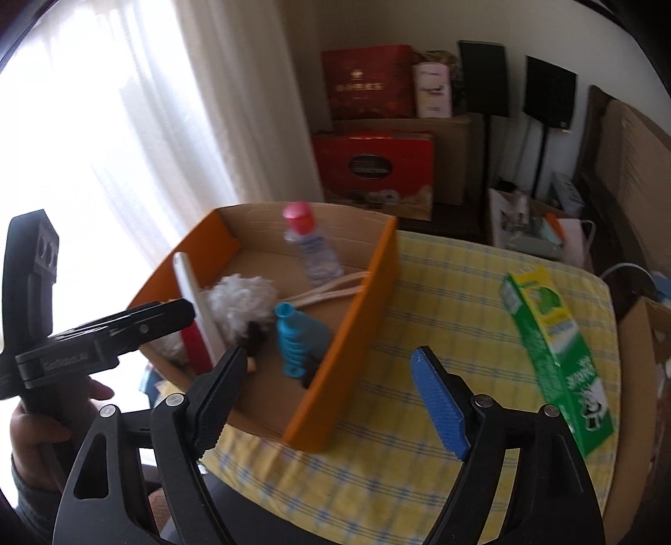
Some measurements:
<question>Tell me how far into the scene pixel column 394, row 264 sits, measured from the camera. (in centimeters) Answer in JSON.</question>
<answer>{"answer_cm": 28.4}</answer>
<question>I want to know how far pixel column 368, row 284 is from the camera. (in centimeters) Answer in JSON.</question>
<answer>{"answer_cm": 20.7}</answer>
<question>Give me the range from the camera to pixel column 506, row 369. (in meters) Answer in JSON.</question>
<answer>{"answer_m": 0.217}</answer>
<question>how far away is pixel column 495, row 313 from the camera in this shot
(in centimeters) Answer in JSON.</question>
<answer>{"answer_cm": 26.3}</answer>
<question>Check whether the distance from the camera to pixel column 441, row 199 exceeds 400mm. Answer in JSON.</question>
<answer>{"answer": true}</answer>
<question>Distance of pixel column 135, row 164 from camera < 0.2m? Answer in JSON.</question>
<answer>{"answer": false}</answer>
